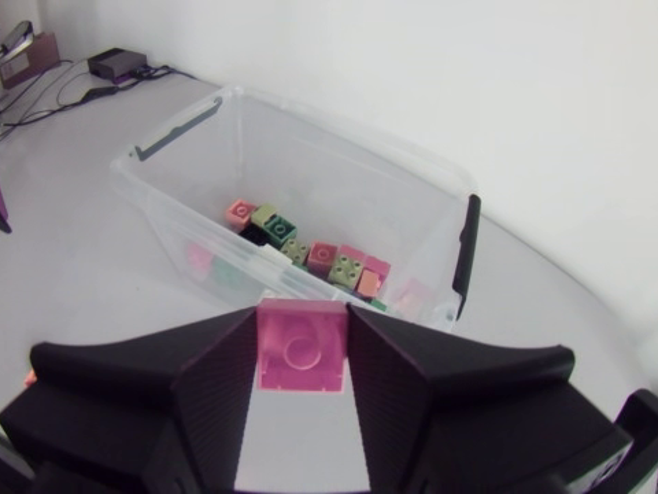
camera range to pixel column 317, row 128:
30.1cm
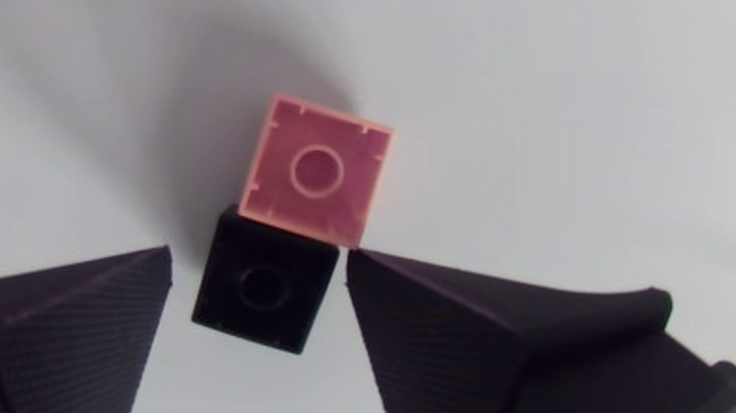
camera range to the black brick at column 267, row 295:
10.9cm
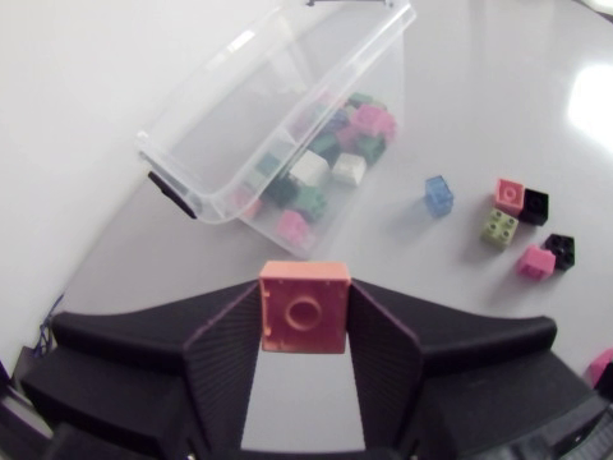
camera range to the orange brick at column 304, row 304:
9.7cm
